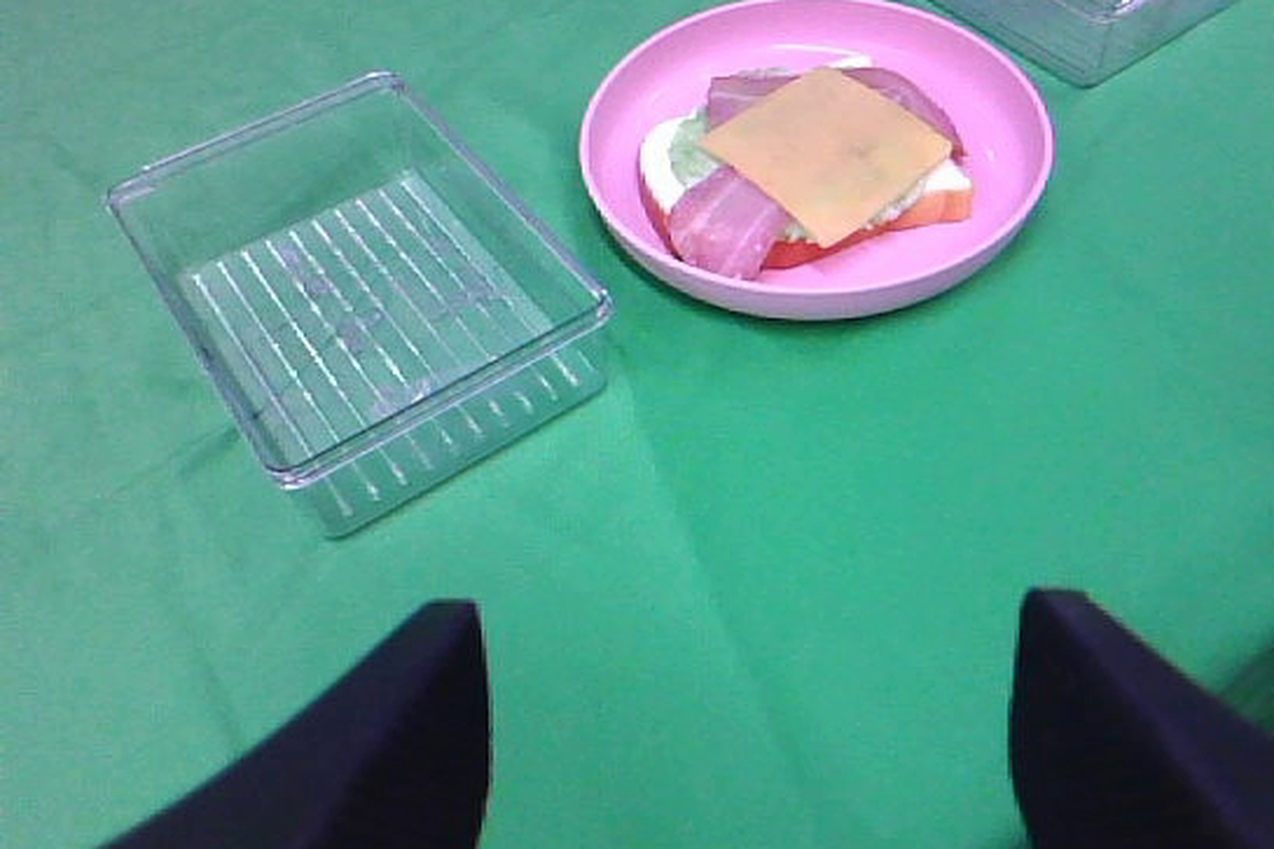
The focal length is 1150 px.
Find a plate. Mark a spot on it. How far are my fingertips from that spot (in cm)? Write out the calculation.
Where the fingertips would meet: pixel (742, 675), depth ≈ 12.1 cm
Plate: pixel (777, 31), depth ≈ 58.5 cm
Ahead = object depth - fingertip depth = 58.5 - 12.1 = 46.4 cm
Right of the fingertips ≈ 1.7 cm
Down from the fingertips ≈ -20.4 cm
Distance = √(ahead² + right² + down²) = √(46.4² + 1.7² + (-20.4)²) = 50.7 cm
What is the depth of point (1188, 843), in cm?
8.0
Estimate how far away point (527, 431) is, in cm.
44.7
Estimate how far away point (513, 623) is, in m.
0.396
